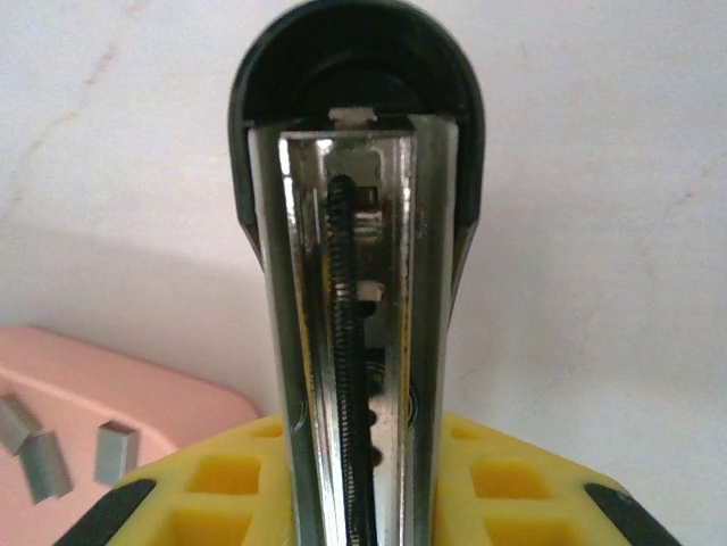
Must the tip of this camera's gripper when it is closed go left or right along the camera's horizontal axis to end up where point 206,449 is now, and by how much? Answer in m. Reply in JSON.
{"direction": "left", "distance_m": 0.027}

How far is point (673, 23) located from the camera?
106 mm

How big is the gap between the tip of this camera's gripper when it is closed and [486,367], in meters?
0.045

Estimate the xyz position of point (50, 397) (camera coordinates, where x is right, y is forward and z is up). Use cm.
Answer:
(-11.6, 16.5, -4.6)

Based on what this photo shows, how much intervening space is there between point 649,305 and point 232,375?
122 millimetres

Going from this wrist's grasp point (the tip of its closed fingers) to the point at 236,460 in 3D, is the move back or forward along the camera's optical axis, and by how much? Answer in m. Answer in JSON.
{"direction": "back", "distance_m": 0.023}

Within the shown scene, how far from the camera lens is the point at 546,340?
4.66 inches

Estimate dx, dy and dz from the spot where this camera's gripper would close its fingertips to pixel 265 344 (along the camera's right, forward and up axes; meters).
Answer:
(-0.032, 0.047, 0.011)

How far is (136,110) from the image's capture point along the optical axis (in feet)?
0.489

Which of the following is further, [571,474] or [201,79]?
[201,79]

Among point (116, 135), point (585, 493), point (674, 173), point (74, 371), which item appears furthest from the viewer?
point (116, 135)

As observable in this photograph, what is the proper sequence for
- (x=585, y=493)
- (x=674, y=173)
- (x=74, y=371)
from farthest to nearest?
(x=74, y=371) → (x=674, y=173) → (x=585, y=493)

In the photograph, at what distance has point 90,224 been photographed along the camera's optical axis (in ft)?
0.516

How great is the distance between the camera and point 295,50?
0.201 feet

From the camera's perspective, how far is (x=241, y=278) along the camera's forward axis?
14.2 centimetres

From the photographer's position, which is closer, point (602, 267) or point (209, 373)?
point (602, 267)

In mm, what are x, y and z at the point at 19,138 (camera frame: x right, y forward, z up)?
(-126, 164, 50)

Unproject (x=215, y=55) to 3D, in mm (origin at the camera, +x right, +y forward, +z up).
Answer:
(-46, 140, 69)

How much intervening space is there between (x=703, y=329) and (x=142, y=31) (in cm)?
18.6

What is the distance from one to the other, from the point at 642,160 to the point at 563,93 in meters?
0.026

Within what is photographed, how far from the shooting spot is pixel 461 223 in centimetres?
6.1

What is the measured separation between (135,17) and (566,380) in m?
0.174

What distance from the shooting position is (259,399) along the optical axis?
0.142 meters

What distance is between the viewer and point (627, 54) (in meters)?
0.109

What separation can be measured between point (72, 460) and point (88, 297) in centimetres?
6.1

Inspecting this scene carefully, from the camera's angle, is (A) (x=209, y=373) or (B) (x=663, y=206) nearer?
(B) (x=663, y=206)
